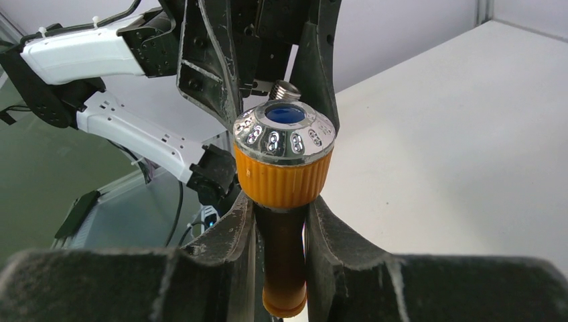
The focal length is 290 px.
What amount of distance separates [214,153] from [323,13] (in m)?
0.345

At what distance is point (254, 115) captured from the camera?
0.100m

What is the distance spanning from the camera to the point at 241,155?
10.0cm

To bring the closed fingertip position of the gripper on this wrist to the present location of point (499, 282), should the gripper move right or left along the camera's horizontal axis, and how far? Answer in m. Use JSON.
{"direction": "right", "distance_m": 0.026}

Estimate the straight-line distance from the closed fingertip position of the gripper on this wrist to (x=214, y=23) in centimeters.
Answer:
11.3

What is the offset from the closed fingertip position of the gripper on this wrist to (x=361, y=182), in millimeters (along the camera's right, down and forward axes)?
(138, 21, 378)

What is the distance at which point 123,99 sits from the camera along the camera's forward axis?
73.3 cm

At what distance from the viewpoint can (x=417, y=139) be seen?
546 mm

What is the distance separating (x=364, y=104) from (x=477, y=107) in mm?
227

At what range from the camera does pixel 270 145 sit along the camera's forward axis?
0.306ft

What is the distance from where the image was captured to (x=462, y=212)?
41.8 cm

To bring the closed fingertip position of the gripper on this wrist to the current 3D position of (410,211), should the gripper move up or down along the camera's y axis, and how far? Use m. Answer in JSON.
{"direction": "down", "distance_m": 0.062}

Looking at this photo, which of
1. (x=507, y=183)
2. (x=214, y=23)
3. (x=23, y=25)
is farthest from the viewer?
(x=23, y=25)

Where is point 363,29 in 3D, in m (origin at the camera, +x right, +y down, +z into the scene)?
(0.197, -0.336, 0.737)

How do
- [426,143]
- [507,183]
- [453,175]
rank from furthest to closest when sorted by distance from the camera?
1. [426,143]
2. [453,175]
3. [507,183]

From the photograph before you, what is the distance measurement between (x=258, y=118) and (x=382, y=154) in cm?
49.5

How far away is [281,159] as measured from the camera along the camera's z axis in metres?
0.092

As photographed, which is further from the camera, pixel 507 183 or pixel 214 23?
pixel 507 183

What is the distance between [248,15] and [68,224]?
0.873 metres

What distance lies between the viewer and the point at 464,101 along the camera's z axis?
1.864 feet

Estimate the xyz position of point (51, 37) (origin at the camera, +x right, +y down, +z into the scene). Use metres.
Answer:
(-0.302, -0.159, 0.368)

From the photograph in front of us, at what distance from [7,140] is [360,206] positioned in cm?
151.8

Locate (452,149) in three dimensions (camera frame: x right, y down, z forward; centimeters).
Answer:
(29.0, -2.1, 50.1)

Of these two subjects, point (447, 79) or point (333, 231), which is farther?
point (447, 79)

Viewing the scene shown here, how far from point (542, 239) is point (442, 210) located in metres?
0.116

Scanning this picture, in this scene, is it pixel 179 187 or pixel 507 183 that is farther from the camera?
pixel 179 187

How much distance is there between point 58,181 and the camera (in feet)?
4.417
